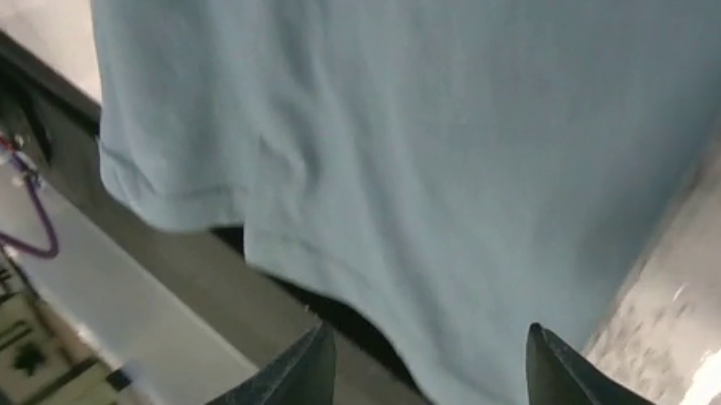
Question: Ignoring left-right and up-down, how far ahead of the fingers along the gripper's pointing direction is the blue-grey cloth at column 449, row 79 in m? No need to be exact. Digits only.
Answer: 0.06

